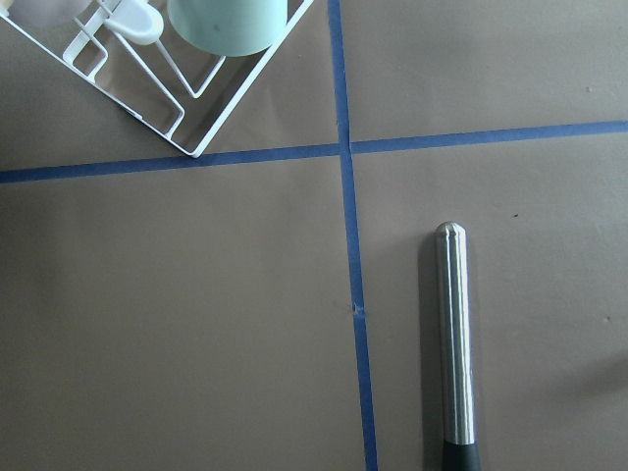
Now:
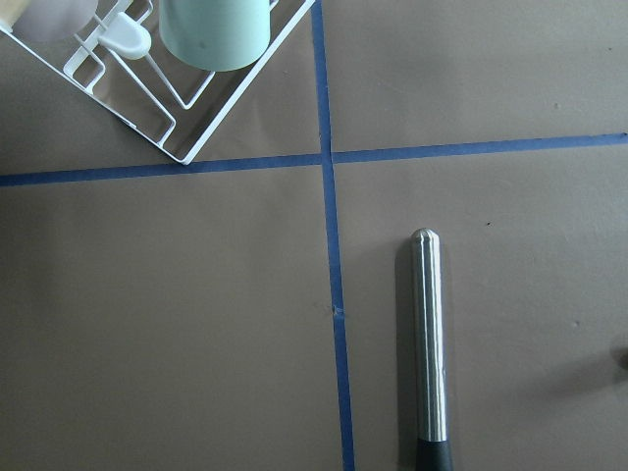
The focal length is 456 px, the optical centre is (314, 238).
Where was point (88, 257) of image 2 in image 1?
[95, 257]
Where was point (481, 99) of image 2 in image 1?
[508, 83]
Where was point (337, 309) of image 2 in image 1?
[357, 308]
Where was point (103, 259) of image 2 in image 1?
[111, 258]
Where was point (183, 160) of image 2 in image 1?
[192, 152]
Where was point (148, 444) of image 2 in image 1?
[163, 450]
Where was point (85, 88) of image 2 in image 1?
[87, 76]
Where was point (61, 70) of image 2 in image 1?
[60, 56]
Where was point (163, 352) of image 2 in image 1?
[176, 355]
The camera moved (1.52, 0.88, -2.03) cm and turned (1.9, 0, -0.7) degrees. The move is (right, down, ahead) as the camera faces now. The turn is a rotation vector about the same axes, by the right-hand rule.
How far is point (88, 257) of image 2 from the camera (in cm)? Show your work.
Same point in image 1: (95, 257)
Lens distortion: small
With the camera's turn undone = (95, 257) rotated by (-1.9, 0, 0.7) degrees = (94, 269)
Parallax in y = 269 - 257 = 12 px
Pixels from centre = 269 - 238 = 31 px
Depth = (focal length * move down - pixels from centre * move ahead) / parallax = (456 * 0.88 - 31 * (-2.03)) / 12 = (401.28 - (-62.93)) / 12 = 464.21 / 12 = 38.7 cm
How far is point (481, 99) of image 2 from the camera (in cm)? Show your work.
Same point in image 1: (508, 83)
Lens distortion: small
With the camera's turn undone = (508, 83) rotated by (-1.9, 0, 0.7) degrees = (508, 102)
Parallax in x = 508 - 481 = 27 px
Pixels from centre = 508 - 314 = 194 px
Depth = (focal length * move right - pixels from centre * move ahead) / parallax = (456 * 1.52 - 194 * (-2.03)) / 27 = (693.12 - (-393.82)) / 27 = 1086.94 / 27 = 40.3 cm
